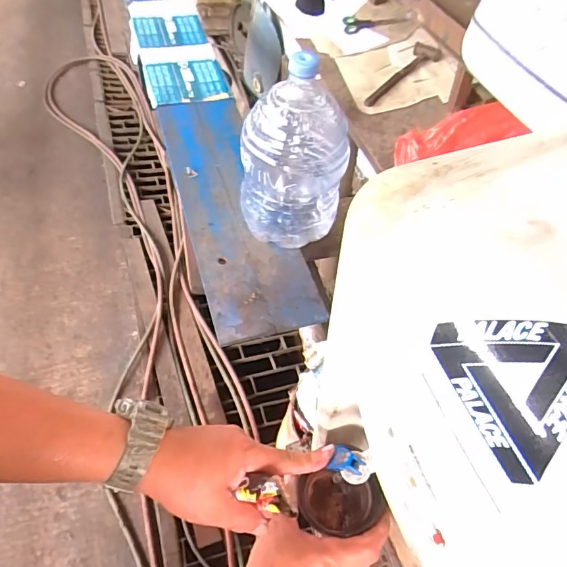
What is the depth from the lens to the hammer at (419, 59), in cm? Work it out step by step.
Opposite edges: (363, 103), (440, 49)
Physical size parallel to the image plane: about 21.3 cm
Apparent size = sqrt((440 - 363)^2 + (103 - 49)^2) = 94 px
Focal length: about 450 px
Depth = focal length * physical size / apparent size = 450 * 21.3 / 94 = 102.0 cm
